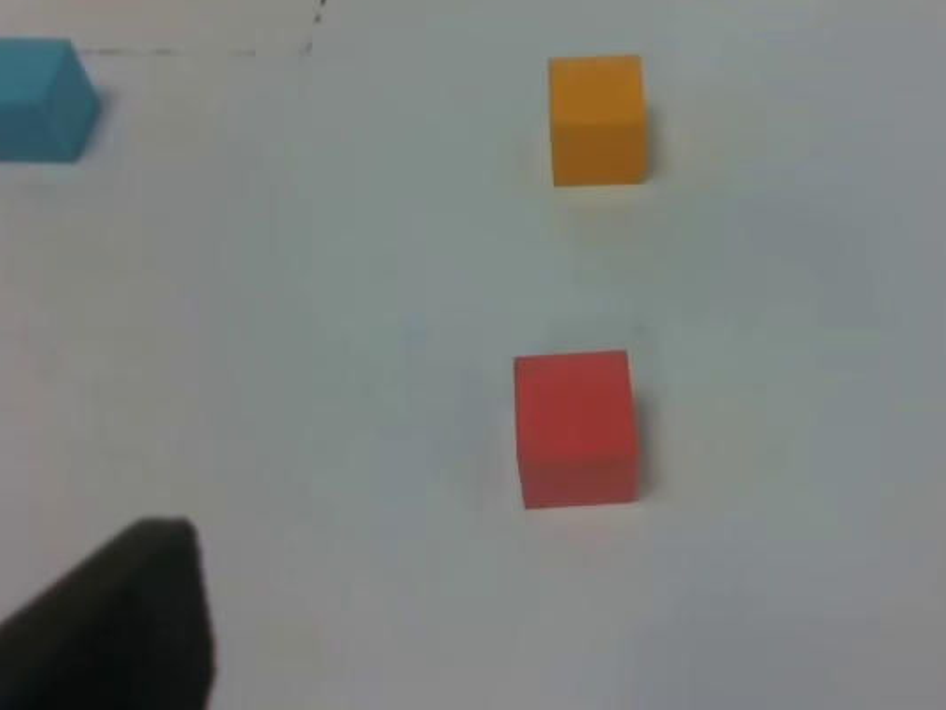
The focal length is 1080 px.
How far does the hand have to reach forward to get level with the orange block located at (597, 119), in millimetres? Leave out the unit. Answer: 321
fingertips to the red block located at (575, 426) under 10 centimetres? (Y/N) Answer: N
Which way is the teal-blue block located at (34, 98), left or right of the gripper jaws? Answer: left
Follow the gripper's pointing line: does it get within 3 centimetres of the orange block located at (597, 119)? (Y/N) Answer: N
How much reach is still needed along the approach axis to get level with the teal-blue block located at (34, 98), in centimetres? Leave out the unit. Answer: 33.7
